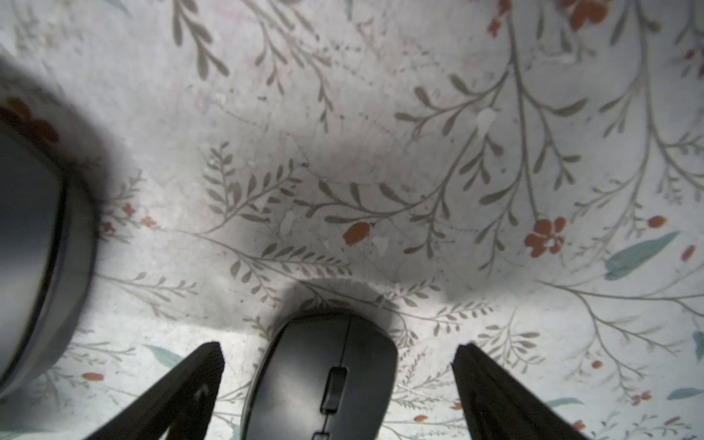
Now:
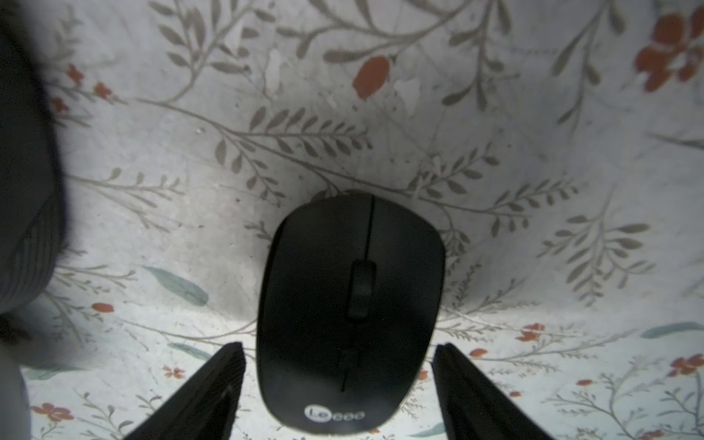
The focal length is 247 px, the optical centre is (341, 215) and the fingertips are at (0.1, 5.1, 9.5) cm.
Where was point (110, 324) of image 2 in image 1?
[95, 391]
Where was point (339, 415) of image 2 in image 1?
out of view
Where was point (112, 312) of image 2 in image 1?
[101, 381]
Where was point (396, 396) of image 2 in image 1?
out of view
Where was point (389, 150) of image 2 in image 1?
[364, 277]
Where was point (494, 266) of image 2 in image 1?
[435, 355]
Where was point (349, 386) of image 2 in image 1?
out of view
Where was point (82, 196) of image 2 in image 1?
[104, 289]
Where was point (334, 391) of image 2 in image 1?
out of view
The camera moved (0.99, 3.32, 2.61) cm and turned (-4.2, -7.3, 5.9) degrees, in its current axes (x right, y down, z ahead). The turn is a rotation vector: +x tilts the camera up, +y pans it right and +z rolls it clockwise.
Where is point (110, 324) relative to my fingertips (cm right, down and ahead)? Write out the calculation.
Match in image 1: (95, 391)
Lens distortion: small
With the camera's turn undone = (95, 391) rotated by (4.2, 7.3, -5.9) degrees = (175, 368)
Disparity in x = 175 - 110 = 65 px
Pixels from centre = 175 - 341 = -166 px
Depth = (focal length * move right - pixels from centre * move ahead) / disparity = (247 * 0.99 - (-166) * 2.61) / 65 = (244.53 - (-433.26)) / 65 = 677.79 / 65 = 10.4 cm
Right of the camera: about -9.7 cm
Down from the camera: about 4.3 cm
From the fingertips = (right, down, depth) - fingertips = (-9.7, 4.3, 10.4) - (0.1, 5.1, 9.5) = (-9.8, -0.8, 0.9) cm
If I closed now, would that point be between the fingertips? no
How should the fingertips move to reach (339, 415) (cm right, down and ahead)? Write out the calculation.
Match in image 1: out of view, so can't triangulate
Estimated depth: about 8.8 cm
Right of the camera: about -0.1 cm
Down from the camera: about 6.7 cm
From the fingertips = (right, down, depth) - fingertips = (-0.1, 6.7, 8.8) - (0.1, 5.1, 9.5) = (-0.2, 1.6, -0.7) cm
If I closed now, would that point be between the fingertips? maybe
